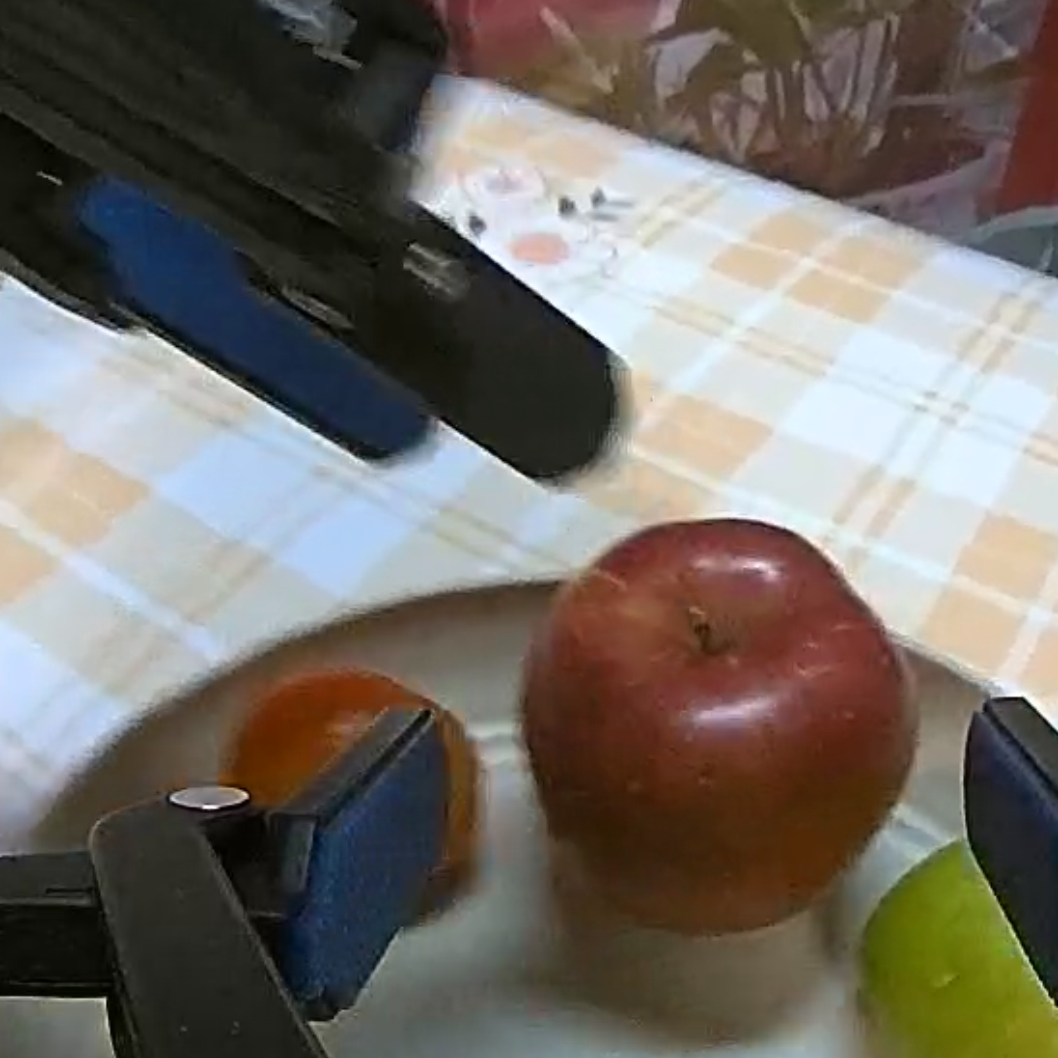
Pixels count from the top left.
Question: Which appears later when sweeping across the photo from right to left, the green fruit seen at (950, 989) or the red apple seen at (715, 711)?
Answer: the red apple

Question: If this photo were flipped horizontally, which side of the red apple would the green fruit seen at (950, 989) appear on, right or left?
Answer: left

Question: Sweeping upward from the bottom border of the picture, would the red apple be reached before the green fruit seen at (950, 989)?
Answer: no

